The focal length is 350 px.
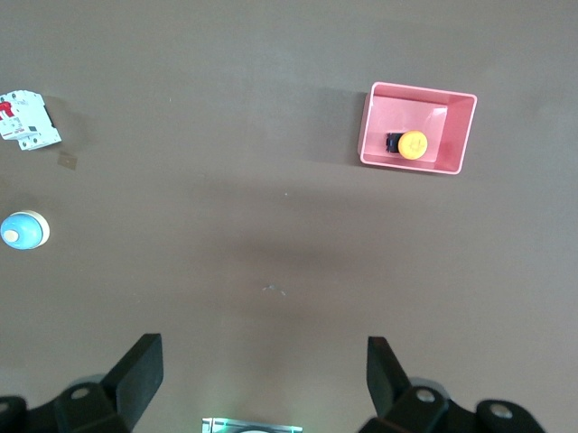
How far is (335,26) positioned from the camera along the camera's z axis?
50.9cm

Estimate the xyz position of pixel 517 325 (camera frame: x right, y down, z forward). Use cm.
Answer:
(41.4, 19.7, 63.4)

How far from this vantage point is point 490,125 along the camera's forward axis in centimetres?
54.5

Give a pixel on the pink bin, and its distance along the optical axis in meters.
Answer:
(456, 135), 0.508 meters

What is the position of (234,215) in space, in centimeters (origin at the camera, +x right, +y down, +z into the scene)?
(-9.4, -0.5, 58.0)

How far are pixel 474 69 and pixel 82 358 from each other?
2.752ft

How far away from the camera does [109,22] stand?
1.661 ft

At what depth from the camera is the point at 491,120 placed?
0.543 m

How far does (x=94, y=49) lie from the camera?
0.515 metres

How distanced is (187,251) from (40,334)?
1.076 feet

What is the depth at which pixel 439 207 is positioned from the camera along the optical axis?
22.75 inches

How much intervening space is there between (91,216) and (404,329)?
0.581 meters

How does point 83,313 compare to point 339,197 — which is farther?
point 83,313

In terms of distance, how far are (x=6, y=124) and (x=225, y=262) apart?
368 millimetres

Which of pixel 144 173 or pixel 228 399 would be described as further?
pixel 228 399

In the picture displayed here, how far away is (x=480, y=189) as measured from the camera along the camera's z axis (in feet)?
1.873

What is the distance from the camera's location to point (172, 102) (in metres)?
0.535
